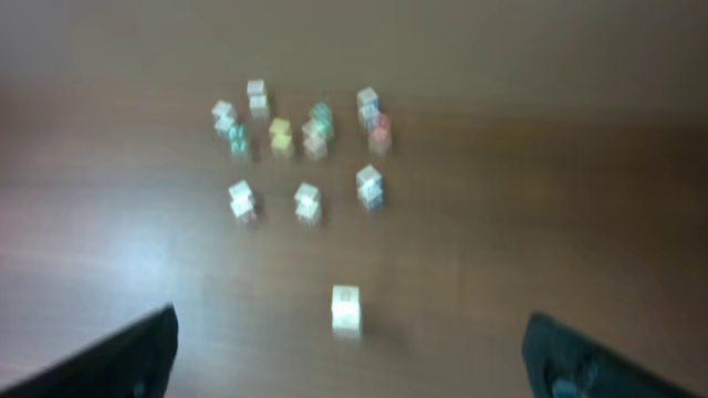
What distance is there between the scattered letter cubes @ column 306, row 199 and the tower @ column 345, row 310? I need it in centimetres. 20.4 cm
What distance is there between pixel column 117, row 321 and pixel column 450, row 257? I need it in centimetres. 49.5 cm
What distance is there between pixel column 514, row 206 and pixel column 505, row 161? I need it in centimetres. 8.7 cm
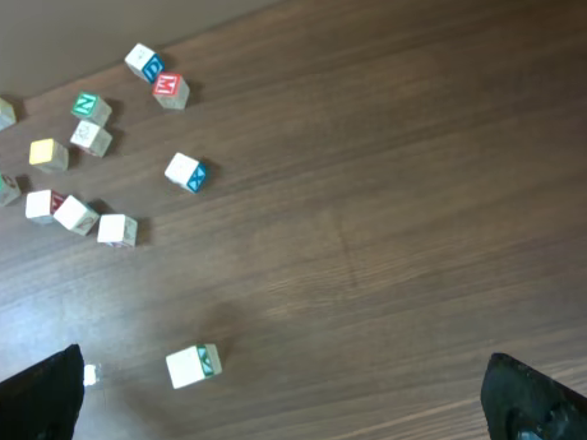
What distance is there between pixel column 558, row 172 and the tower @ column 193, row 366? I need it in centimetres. 41.2 cm
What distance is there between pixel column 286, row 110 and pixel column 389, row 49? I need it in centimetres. 14.6 cm
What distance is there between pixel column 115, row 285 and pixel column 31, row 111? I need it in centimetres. 28.5 cm
